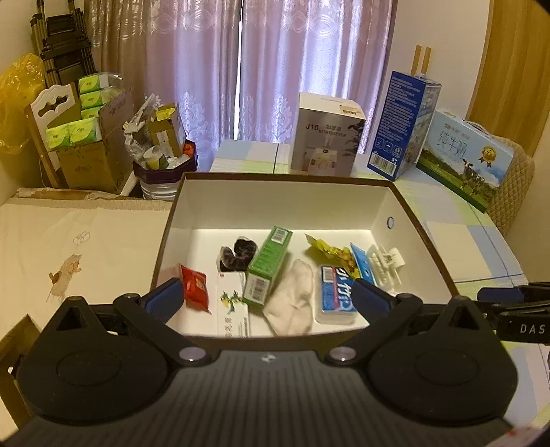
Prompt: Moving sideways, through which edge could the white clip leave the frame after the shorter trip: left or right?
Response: Right

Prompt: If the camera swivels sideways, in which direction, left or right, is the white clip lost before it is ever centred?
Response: Left

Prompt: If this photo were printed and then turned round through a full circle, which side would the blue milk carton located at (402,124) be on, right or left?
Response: Right

